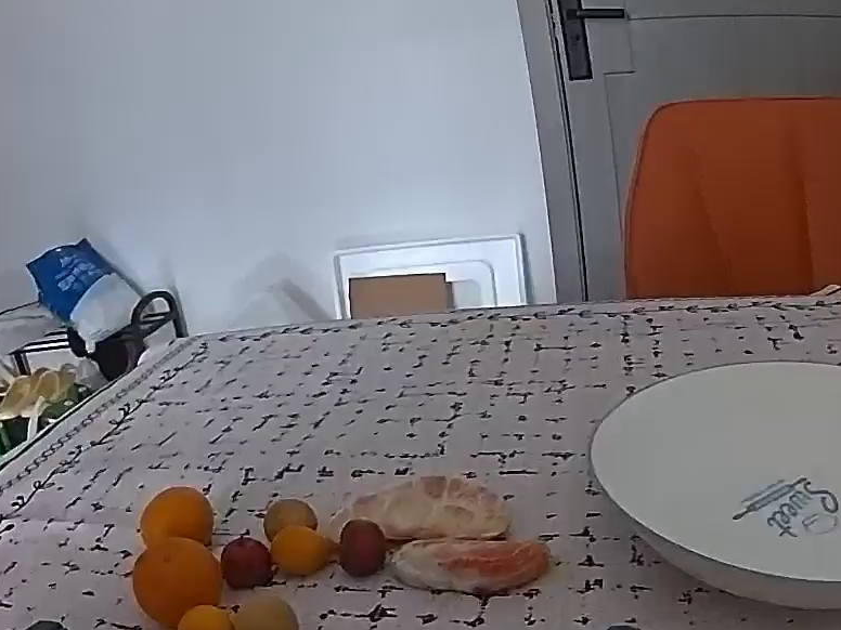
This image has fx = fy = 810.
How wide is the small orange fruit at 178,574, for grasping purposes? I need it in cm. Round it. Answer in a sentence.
I'd estimate 4 centimetres.
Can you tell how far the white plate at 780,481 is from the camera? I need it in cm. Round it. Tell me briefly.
Roughly 36 centimetres.
